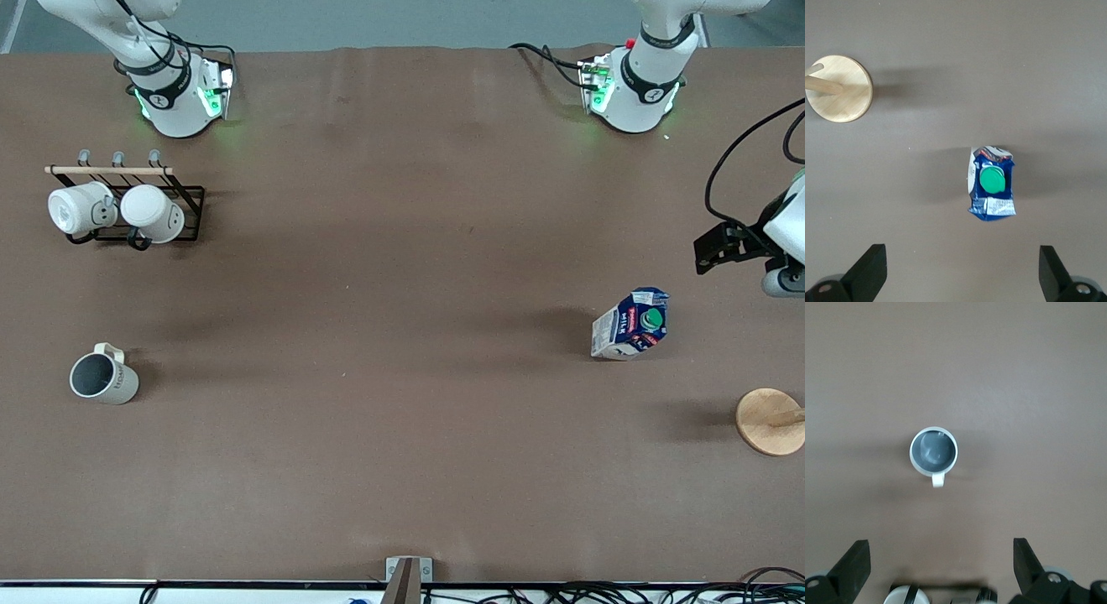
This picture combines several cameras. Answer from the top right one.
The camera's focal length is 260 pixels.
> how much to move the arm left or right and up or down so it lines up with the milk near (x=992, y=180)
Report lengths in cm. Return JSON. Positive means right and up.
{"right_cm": 2.7, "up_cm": 2.5}
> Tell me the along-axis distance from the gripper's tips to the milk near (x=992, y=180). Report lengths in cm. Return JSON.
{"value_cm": 16.3}
